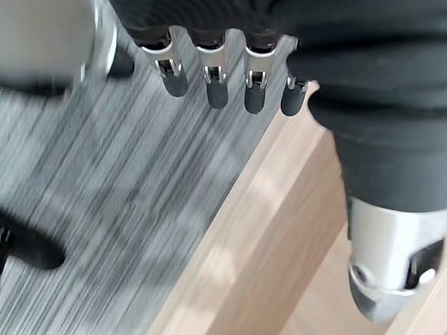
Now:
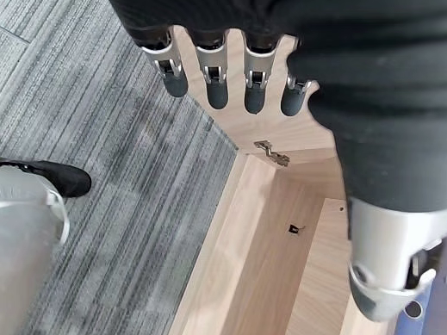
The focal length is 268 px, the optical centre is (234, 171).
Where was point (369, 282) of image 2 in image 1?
on the gripper
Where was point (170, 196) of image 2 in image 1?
hidden
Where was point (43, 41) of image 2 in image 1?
out of view
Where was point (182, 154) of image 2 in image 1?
[238, 57]
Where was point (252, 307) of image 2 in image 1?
[286, 244]
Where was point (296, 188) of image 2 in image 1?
hidden
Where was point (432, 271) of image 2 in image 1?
on the gripper
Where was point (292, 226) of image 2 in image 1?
hidden
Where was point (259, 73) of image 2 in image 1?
on the gripper
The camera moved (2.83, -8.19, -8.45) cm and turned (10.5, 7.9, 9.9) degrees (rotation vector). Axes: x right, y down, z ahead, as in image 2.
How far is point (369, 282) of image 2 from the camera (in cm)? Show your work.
Match in image 1: it moves with the camera, so can't triangulate
Estimated depth ≈ 7.4 cm
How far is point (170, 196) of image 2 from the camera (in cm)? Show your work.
Match in image 1: hidden, so can't triangulate
Estimated depth ≈ 67.1 cm
